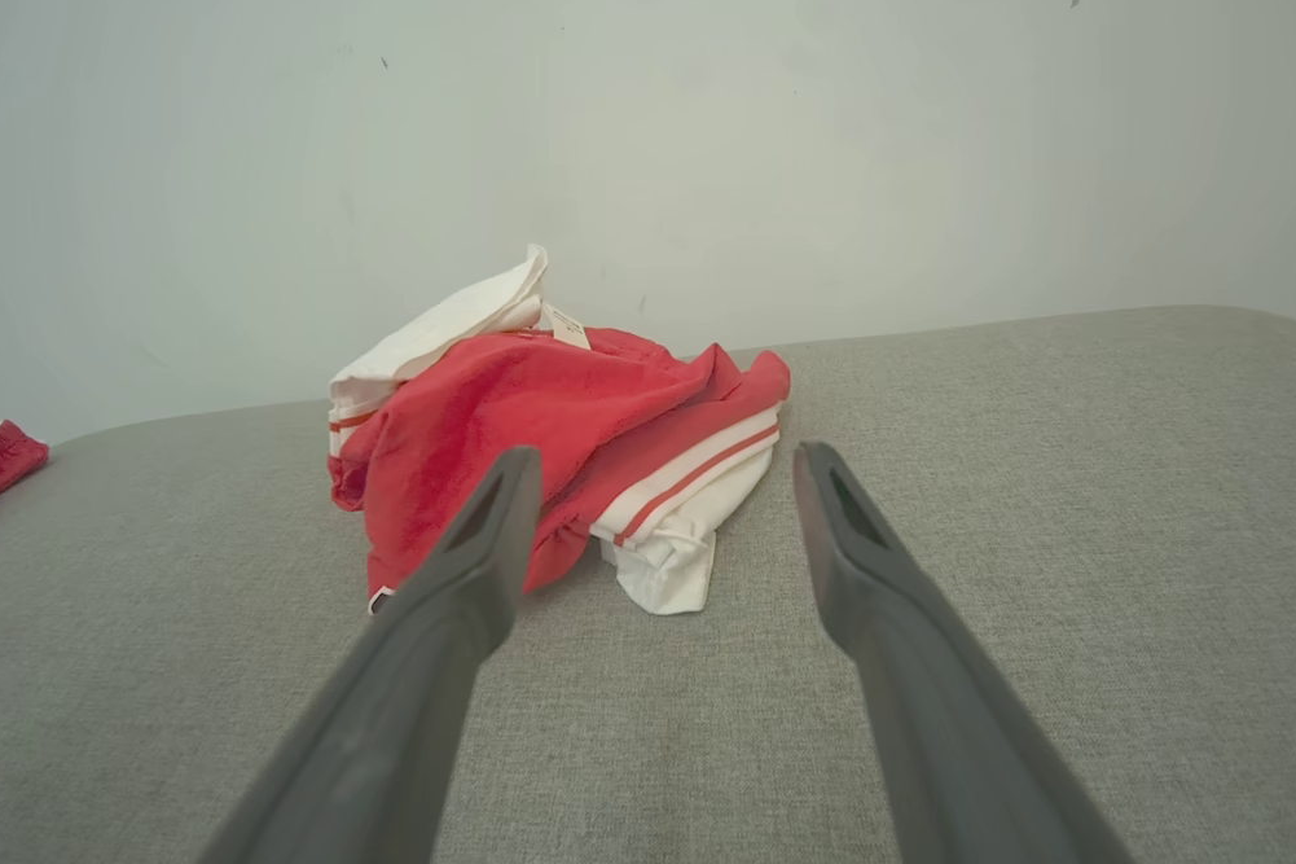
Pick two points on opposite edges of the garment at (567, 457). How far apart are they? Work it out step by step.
Real size ≈ 18.8 cm
Edges: (334, 471), (769, 445)
Size in the image = √((769 - 334)² + (471 - 445)²) = 436 px
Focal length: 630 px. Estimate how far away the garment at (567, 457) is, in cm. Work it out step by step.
Distance = focal length · real size / size in the image = 630 · 18.8 / 436 = 27.2 cm
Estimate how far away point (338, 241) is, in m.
0.63
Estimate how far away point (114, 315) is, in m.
0.69
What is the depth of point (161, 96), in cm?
57.6
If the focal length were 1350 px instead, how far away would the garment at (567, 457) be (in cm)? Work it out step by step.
Distance = focal length · real size / size in the image = 1350 · 18.8 / 436 = 58.2 cm
